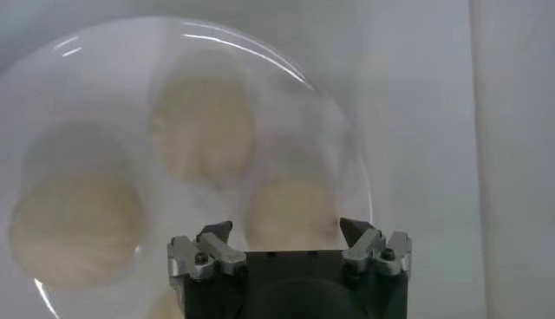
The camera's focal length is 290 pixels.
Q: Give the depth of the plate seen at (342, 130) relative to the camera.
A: It's roughly 10.4 inches from the lens.
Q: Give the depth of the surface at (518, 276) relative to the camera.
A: It's roughly 11.6 inches from the lens.
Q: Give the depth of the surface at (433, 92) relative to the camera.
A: It's roughly 11.8 inches from the lens.
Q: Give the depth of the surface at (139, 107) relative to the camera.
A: It's roughly 8.9 inches from the lens.
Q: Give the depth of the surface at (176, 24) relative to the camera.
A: It's roughly 8.7 inches from the lens.
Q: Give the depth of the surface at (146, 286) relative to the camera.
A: It's roughly 8.8 inches from the lens.
